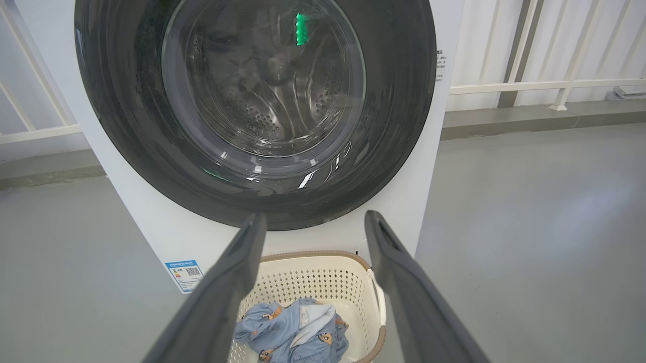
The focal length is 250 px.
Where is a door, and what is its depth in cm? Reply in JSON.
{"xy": [404, 126], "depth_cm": 38.1}
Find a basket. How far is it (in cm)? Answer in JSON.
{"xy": [313, 282], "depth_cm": 55.2}
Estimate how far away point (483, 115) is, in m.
1.396
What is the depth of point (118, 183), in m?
0.410
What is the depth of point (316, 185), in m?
0.434
